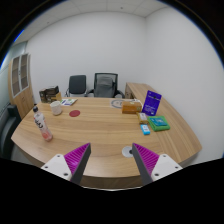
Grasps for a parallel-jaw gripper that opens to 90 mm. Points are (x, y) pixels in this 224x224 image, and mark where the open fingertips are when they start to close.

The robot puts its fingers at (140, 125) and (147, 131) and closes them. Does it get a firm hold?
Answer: No

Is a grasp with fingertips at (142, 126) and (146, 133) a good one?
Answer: No

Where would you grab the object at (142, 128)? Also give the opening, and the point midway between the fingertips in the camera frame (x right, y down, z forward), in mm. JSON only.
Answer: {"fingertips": [[139, 130], [149, 128]], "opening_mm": 77, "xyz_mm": [208, 115, 526]}

